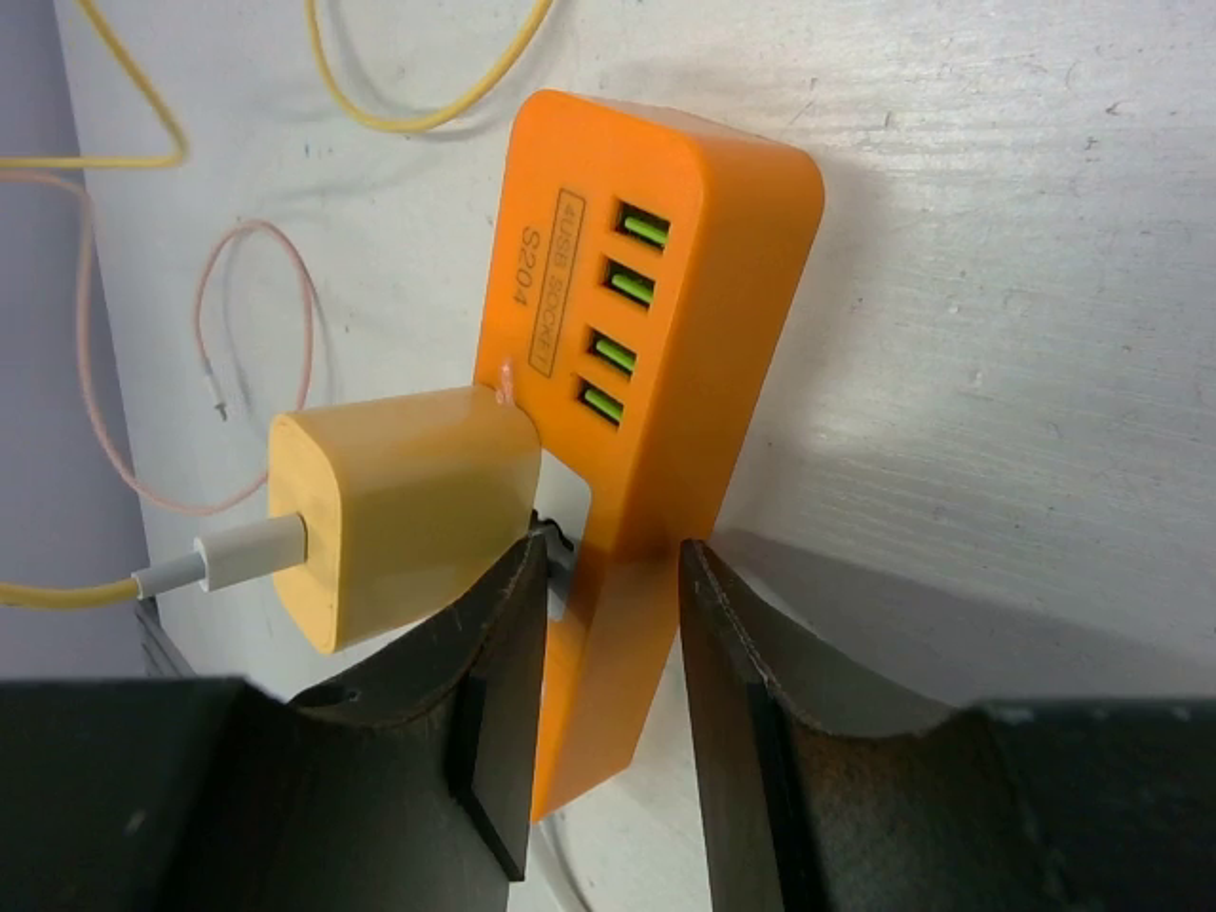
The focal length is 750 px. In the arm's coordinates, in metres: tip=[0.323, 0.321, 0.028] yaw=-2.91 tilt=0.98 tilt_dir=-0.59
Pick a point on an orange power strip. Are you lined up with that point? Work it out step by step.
Orange power strip: at (656, 227)
Where the gripper would land, going straight down: (616, 557)
Gap right in the picture ≈ 0.019 m
Gap up in the picture ≈ 0.061 m
Picture right, in the arm's axes = (cos(yaw), sin(yaw)) = (cos(-2.91), sin(-2.91)) = (-0.973, -0.230)
Picture up, in the arm's axes = (-sin(yaw), cos(yaw)) = (0.230, -0.973)
Move = gap right × picture right + gap up × picture up = 0.019 × (-0.973, -0.230) + 0.061 × (0.230, -0.973) = (-0.004, -0.064) m
New position = tip + move = (0.323, 0.321) + (-0.004, -0.064) = (0.319, 0.257) m
Distance to move = √((-0.004)² + (-0.064)²) = 0.064 m
Lined up (within 0.02 m)? 0.064 ≥ 0.02, so no
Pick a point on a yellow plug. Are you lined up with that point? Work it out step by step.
Yellow plug: at (411, 489)
Where the gripper would land, going straight down: (616, 557)
Gap right in the picture ≈ -0.010 m
Gap up in the picture ≈ 0.019 m
Picture right, in the arm's axes = (cos(yaw), sin(yaw)) = (cos(-2.91), sin(-2.91)) = (-0.973, -0.230)
Picture up, in the arm's axes = (-sin(yaw), cos(yaw)) = (0.230, -0.973)
Move = gap right × picture right + gap up × picture up = -0.010 × (-0.973, -0.230) + 0.019 × (0.230, -0.973) = (0.014, -0.016) m
New position = tip + move = (0.323, 0.321) + (0.014, -0.016) = (0.337, 0.305) m
Distance to move = √(0.014² + (-0.016)²) = 0.021 m
Lined up (within 0.02 m)? 0.021 ≥ 0.02, so no
